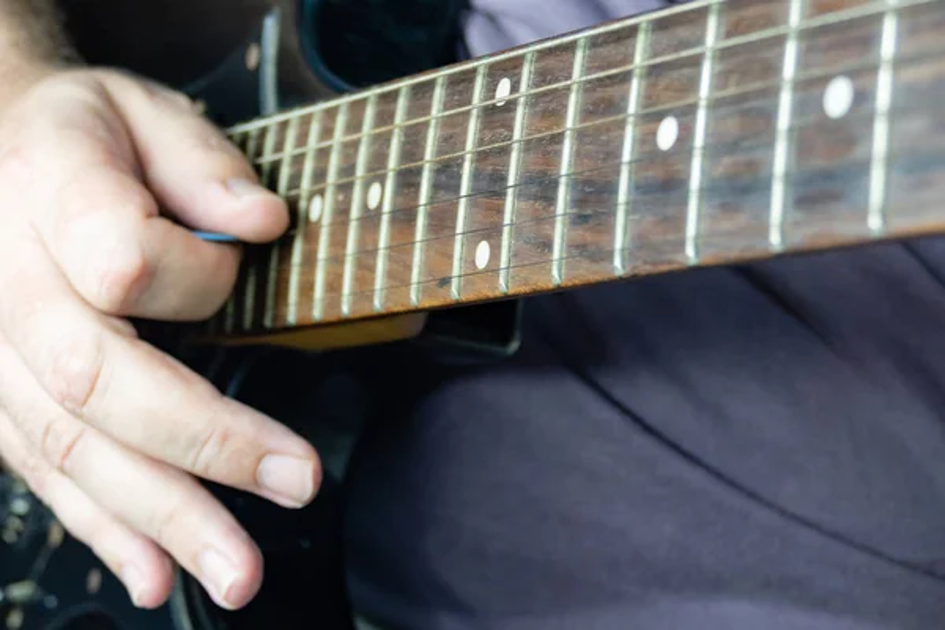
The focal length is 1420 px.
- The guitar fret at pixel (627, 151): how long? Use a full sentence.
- Lengthwise, the guitar fret at pixel (627, 151) comes in at around 50 millimeters.
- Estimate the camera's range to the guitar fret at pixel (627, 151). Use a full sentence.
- The camera's distance to the guitar fret at pixel (627, 151) comes out to 282 millimeters.
